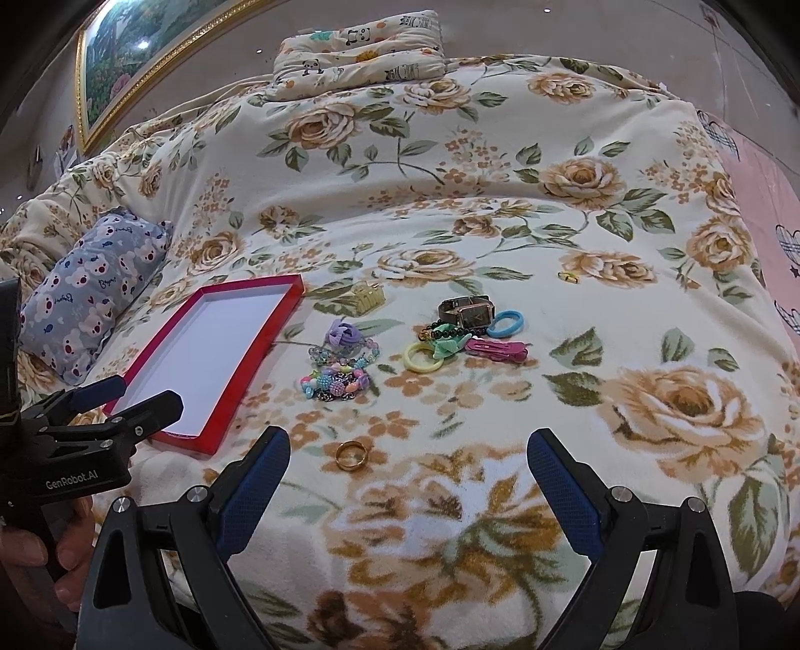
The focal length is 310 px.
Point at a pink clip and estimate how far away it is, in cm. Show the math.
Pixel: (498, 350)
Edge pixels: (465, 346), (527, 353)
Span in pixels = sqrt((527 - 465)^2 + (353 - 346)^2) = 62 px
Physical span: about 5.8 cm
Depth = focal length * physical span / span in pixels = 310 * 5.8 / 62 = 29.0 cm
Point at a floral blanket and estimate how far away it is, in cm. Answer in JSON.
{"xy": [509, 177], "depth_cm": 54.0}
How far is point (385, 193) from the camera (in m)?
0.60
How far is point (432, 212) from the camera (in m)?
0.57
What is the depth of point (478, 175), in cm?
55.3
